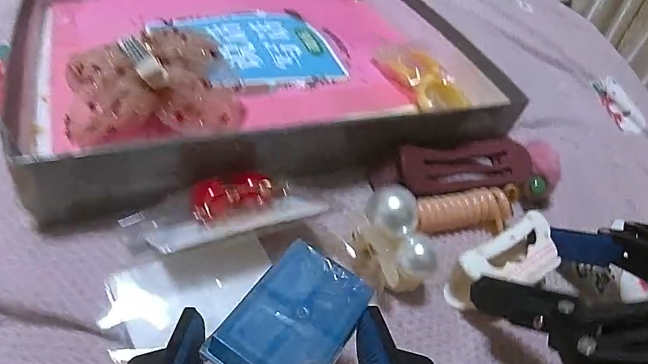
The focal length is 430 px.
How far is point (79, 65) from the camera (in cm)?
20.3
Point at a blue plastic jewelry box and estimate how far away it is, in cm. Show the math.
Location: (284, 337)
Endpoints: (249, 293), (335, 360)
Span in the image = sqrt((335 - 249)^2 + (360 - 293)^2) = 109 px
Physical span ≈ 2.9 cm
Distance from the camera = focal length * physical span / span in the image = 430 * 2.9 / 109 = 11.4 cm
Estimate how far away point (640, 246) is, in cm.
16.4
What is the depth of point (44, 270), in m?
0.152
